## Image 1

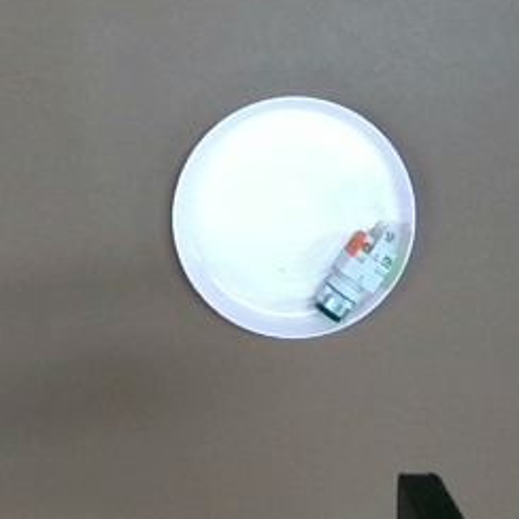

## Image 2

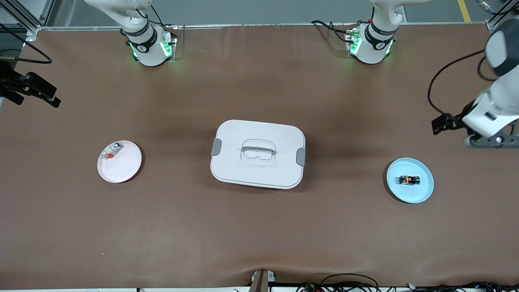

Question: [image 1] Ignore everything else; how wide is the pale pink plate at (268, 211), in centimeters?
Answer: 18.5 cm

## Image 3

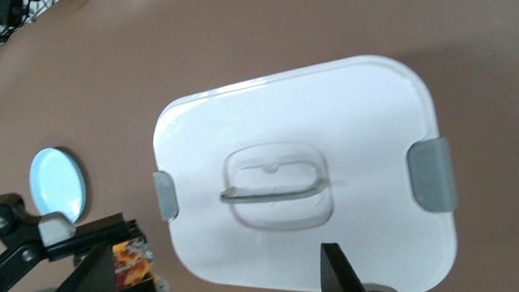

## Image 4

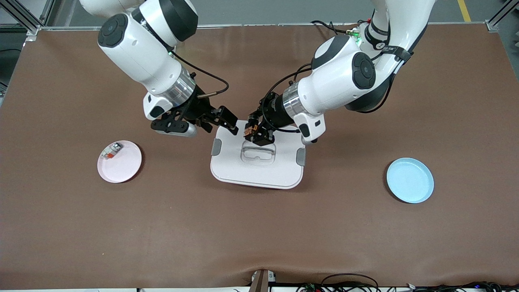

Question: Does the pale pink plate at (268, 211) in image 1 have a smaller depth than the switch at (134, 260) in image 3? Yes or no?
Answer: no

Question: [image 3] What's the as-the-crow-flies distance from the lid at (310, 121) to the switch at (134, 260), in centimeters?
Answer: 21.0 cm

